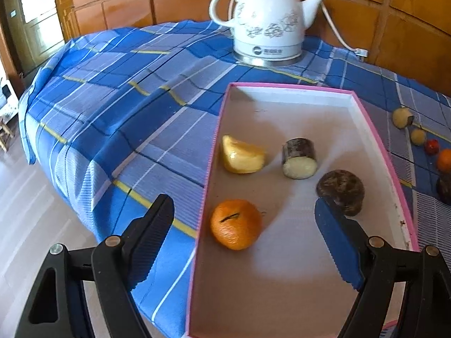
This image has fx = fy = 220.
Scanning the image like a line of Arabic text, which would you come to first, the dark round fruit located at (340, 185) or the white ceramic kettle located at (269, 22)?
the dark round fruit
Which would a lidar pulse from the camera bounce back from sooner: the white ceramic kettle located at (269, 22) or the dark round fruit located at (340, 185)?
the dark round fruit
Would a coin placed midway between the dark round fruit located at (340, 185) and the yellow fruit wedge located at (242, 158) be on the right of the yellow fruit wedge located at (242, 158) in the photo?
yes
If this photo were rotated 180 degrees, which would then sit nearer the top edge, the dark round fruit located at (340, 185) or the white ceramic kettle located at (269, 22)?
the dark round fruit
